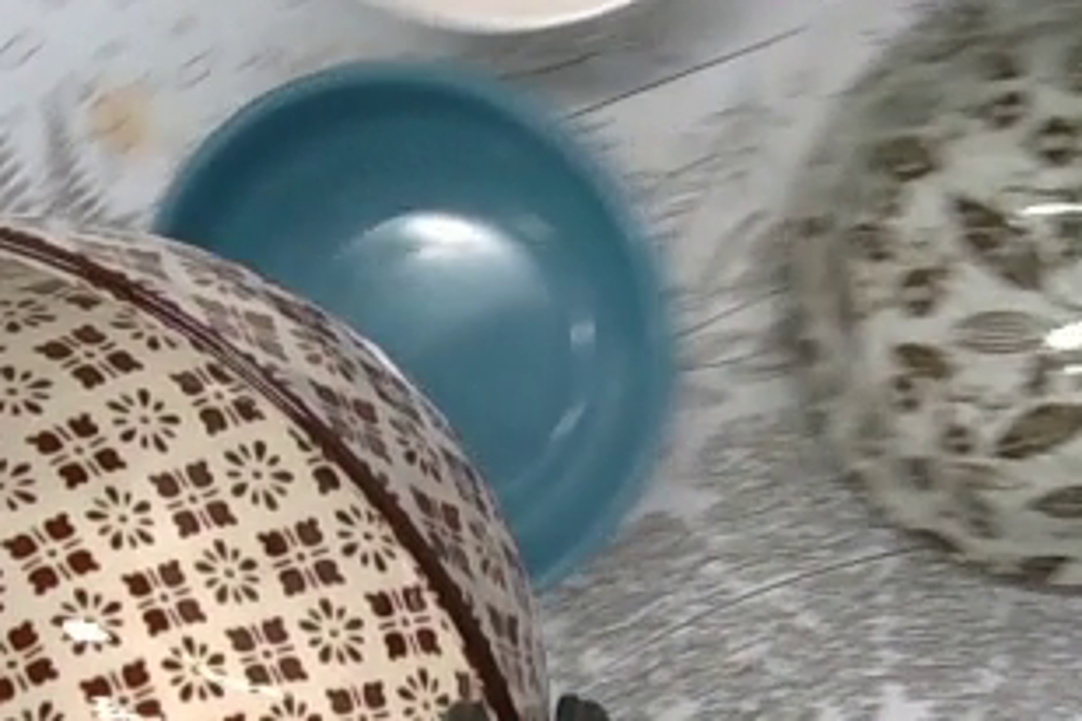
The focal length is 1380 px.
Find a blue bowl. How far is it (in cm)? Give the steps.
Pixel: (411, 197)
Opposite edges: (269, 94), (657, 454)
Span in the image = √((657 - 269)² + (454 - 94)²) = 529 px
Physical span ≈ 10.8 cm
Depth = focal length × physical span / span in the image = 1380 × 10.8 / 529 = 28.2 cm
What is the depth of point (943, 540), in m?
0.26
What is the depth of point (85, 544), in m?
0.17
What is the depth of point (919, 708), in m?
0.33
